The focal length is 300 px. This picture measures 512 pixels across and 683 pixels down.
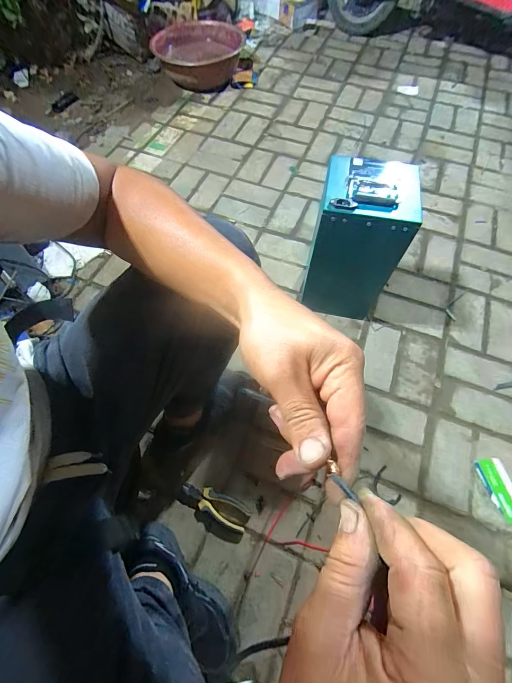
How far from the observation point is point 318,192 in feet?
3.436

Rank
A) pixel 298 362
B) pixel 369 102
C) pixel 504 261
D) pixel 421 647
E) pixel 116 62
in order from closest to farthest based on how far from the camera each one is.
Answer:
pixel 421 647, pixel 298 362, pixel 504 261, pixel 369 102, pixel 116 62

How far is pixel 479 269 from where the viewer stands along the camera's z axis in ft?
2.933

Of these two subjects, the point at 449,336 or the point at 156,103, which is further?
the point at 156,103

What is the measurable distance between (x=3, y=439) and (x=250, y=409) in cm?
52.0

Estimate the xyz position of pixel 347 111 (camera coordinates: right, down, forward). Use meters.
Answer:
(0.389, -0.978, 1.286)

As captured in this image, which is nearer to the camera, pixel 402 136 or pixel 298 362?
pixel 298 362

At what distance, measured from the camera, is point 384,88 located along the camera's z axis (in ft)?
4.615

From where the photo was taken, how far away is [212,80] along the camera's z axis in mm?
1310

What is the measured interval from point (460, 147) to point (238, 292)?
4.660 ft

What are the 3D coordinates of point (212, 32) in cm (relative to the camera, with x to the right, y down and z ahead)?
(-20.3, -143.5, 140.3)

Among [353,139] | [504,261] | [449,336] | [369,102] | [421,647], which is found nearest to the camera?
[421,647]

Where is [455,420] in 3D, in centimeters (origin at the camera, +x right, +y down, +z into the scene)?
(46.4, 18.5, 70.5)

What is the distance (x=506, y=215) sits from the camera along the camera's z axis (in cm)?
97.6

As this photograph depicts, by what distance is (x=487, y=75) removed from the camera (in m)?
1.347

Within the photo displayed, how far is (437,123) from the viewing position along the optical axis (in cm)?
122.1

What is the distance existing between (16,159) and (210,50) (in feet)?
5.592

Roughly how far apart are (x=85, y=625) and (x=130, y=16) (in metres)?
1.960

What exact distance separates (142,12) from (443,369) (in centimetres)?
177.4

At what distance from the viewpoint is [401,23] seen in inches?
58.29

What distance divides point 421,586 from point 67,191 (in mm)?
328

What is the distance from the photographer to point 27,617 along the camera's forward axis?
0.871 ft

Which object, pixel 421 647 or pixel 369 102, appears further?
pixel 369 102
